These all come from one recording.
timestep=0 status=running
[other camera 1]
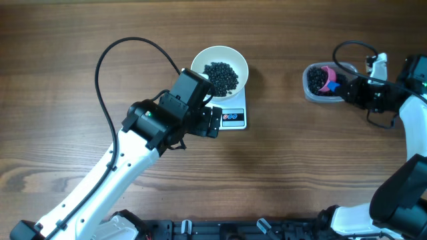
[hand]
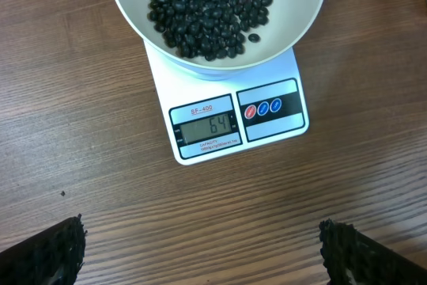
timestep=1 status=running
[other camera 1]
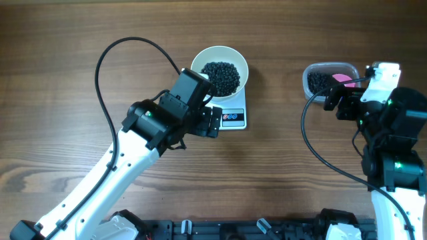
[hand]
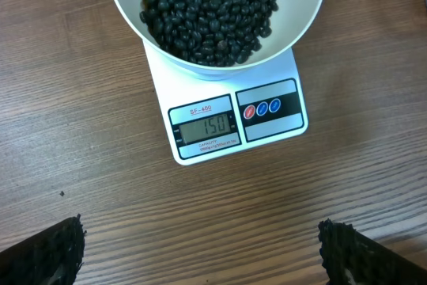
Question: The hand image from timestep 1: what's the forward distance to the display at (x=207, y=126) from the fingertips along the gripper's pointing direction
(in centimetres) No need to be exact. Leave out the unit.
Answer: 18

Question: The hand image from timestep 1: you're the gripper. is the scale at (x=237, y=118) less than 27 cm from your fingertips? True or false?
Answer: true

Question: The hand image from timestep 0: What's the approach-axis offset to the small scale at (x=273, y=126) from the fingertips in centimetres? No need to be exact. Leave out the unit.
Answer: 19

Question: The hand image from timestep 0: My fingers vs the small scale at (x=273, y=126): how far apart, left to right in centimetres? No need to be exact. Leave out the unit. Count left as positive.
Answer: -7

